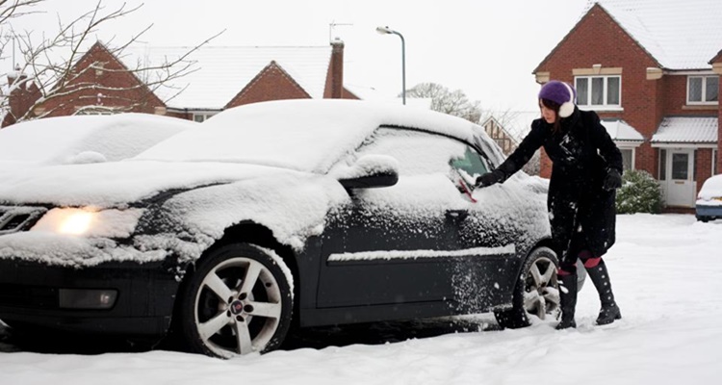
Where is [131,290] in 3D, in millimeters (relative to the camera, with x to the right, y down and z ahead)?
(-1088, 463, 4500)

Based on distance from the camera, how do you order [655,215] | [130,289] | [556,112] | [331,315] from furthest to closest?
[655,215] > [556,112] > [331,315] > [130,289]

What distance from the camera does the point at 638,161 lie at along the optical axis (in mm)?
36250

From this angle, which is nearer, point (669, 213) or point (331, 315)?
point (331, 315)

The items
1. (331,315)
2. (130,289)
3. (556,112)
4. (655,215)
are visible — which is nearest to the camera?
(130,289)

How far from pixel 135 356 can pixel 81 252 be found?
550 mm

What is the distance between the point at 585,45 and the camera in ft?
122

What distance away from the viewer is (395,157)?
232 inches

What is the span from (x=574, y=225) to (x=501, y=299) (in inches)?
27.3

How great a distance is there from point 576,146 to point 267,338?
8.29 ft

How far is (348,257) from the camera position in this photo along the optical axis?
5.30 m

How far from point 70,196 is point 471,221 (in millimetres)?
2595

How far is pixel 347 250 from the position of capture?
5.29 meters

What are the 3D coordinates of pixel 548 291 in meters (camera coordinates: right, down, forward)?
(1.33, 0.70, 6.76)

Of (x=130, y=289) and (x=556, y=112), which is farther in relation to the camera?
(x=556, y=112)

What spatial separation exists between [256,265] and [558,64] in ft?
112

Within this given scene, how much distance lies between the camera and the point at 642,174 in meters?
33.8

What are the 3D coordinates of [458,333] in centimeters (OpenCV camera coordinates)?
(64, 92, 618)

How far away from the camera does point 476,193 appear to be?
20.6 feet

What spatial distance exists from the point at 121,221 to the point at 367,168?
1.43m

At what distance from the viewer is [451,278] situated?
19.6ft

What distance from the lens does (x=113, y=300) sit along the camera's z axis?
447cm
